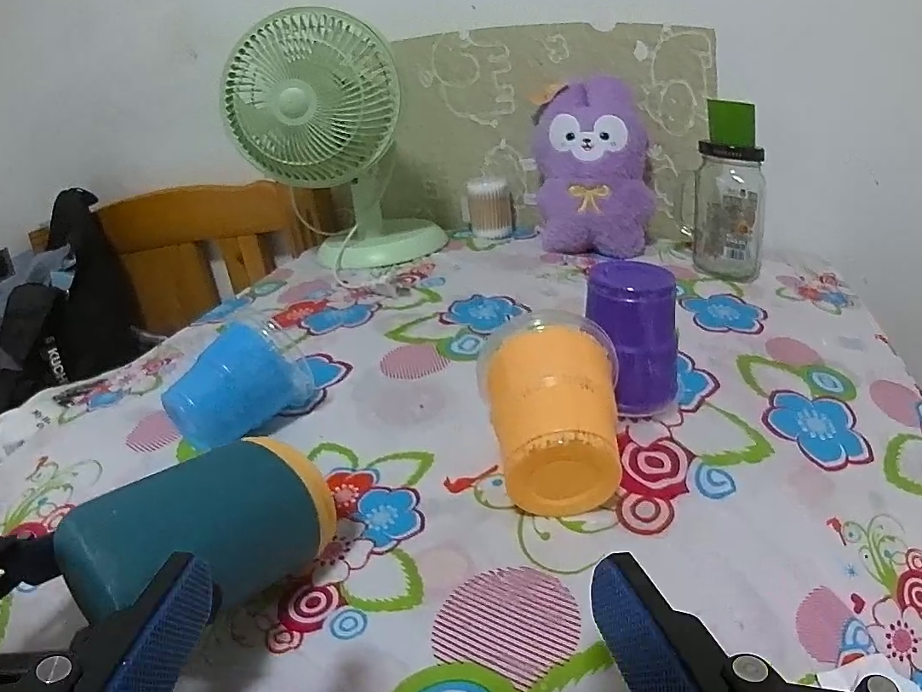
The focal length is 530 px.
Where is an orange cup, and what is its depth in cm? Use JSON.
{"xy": [548, 369], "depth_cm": 22.9}
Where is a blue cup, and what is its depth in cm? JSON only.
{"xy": [250, 373], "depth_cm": 30.6}
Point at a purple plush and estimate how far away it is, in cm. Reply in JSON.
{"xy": [591, 138], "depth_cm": 48.9}
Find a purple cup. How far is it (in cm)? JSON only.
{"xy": [628, 300], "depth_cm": 25.7}
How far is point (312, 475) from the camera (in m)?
0.216
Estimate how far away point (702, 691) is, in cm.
6.4
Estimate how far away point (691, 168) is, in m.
0.518
